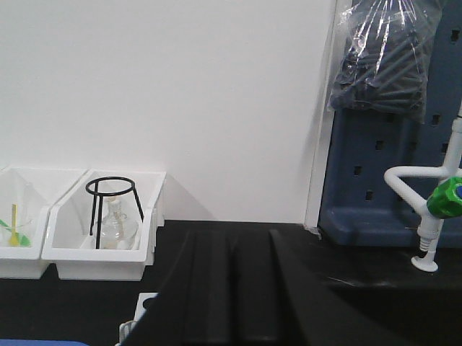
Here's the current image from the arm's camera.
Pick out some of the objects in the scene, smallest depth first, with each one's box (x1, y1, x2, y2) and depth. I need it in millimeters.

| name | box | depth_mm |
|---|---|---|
| yellow green plastic object | [427, 177, 462, 219] | 411 |
| white metal pipe | [417, 213, 441, 251] | 464 |
| white metal pipe | [384, 166, 448, 216] | 567 |
| white metal pipe | [443, 117, 462, 177] | 594 |
| white plastic bin | [42, 170, 165, 280] | 602 |
| clear plastic bag | [329, 0, 447, 123] | 612 |
| yellow green plastic object | [9, 204, 19, 247] | 622 |
| clear plastic bottle | [100, 198, 138, 249] | 640 |
| black wire stand | [85, 177, 144, 249] | 643 |
| white metal pipe | [411, 220, 443, 272] | 656 |
| white plastic bin | [0, 167, 86, 279] | 733 |
| dark blue plastic panel | [319, 0, 462, 247] | 760 |

